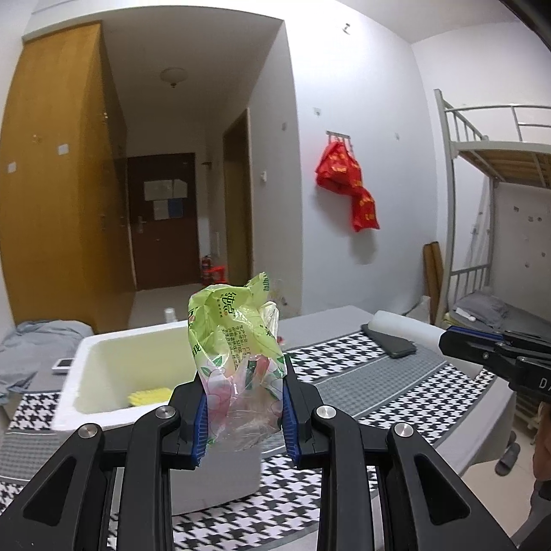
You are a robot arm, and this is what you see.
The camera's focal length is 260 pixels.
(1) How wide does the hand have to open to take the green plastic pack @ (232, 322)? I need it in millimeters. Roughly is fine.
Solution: 36
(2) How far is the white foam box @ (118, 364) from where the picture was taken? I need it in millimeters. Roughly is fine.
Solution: 299
